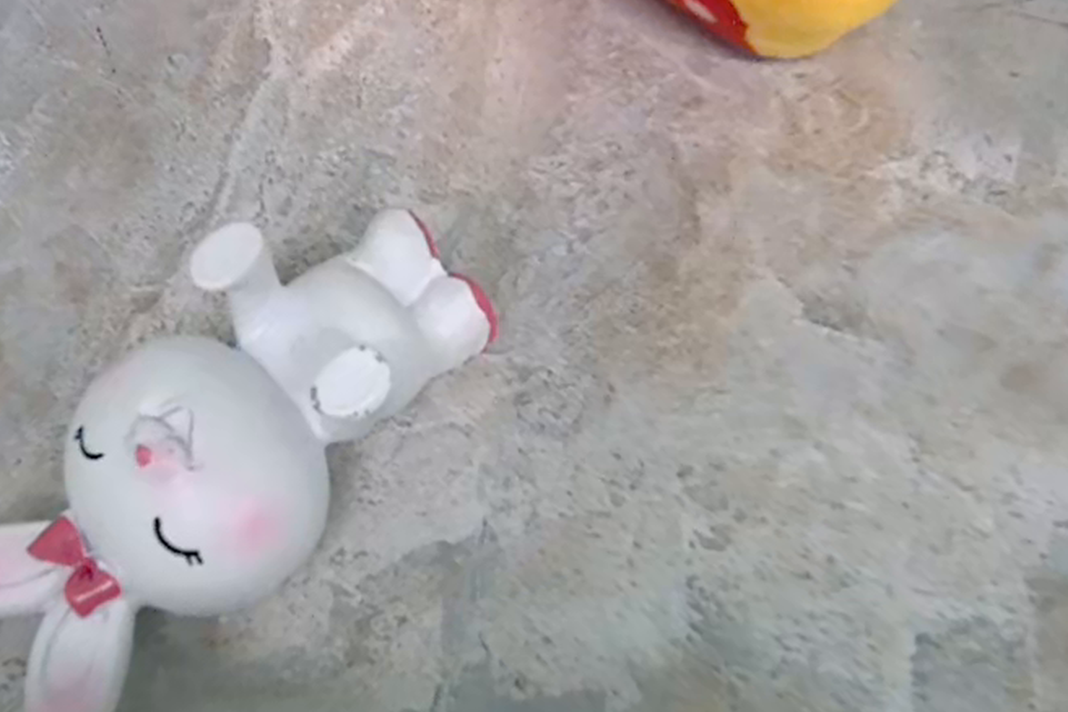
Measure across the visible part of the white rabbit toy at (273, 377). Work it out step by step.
Actual span ≈ 9.2 cm
Edge pixels: (26, 673), (409, 215)
Span in the image = √((409 − 26)² + (673 − 215)²) = 597 px
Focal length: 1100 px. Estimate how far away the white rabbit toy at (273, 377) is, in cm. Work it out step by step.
Distance = focal length × actual span ÷ span in the image = 1100 × 9.2 ÷ 597 = 17.0 cm
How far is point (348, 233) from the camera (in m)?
0.22
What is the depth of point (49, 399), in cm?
20.3
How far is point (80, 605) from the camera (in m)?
0.16
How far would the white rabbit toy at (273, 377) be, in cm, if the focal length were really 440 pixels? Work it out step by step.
Distance = focal length × actual span ÷ span in the image = 440 × 9.2 ÷ 597 = 6.8 cm
